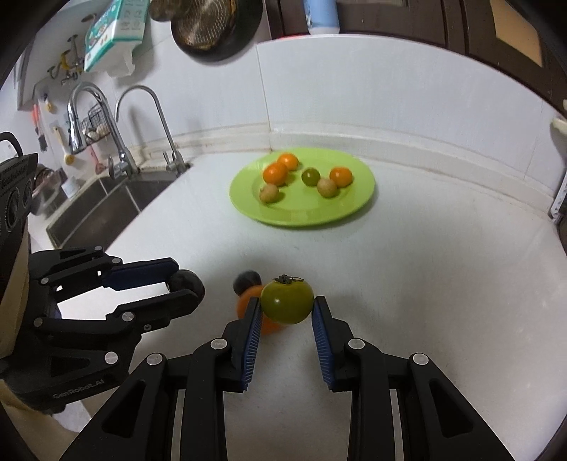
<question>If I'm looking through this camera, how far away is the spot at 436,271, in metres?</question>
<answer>About 0.196m.</answer>
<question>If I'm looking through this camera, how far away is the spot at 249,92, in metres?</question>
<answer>About 0.368m.</answer>
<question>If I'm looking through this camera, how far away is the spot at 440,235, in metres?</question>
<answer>About 0.229m.</answer>
